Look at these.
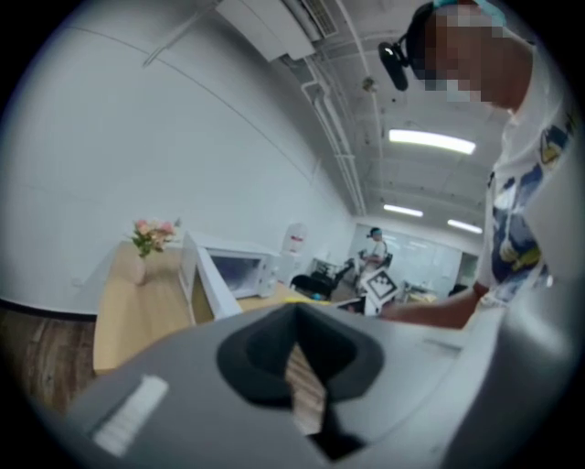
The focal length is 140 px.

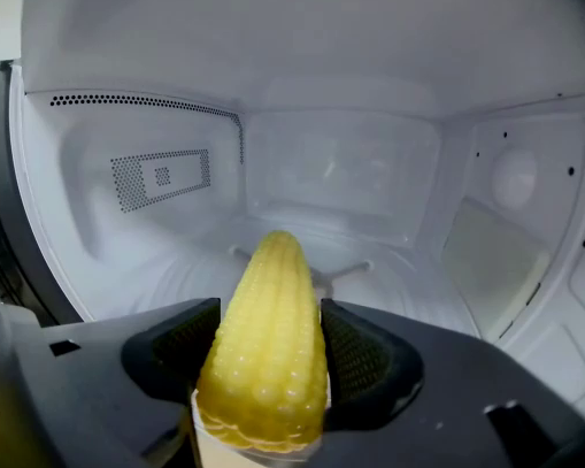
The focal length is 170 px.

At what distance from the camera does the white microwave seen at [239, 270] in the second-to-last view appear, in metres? about 0.75 m
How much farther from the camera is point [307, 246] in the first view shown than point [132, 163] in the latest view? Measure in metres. 2.78 m
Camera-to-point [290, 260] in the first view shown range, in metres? about 2.03 m
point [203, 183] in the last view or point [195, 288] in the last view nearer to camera point [195, 288] in the last view
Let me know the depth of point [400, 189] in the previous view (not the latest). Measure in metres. about 3.81 m
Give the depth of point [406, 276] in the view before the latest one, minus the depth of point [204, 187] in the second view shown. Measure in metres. 3.91 m
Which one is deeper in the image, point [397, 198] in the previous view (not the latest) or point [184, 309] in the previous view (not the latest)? point [397, 198] in the previous view (not the latest)
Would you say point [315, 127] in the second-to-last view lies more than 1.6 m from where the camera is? yes
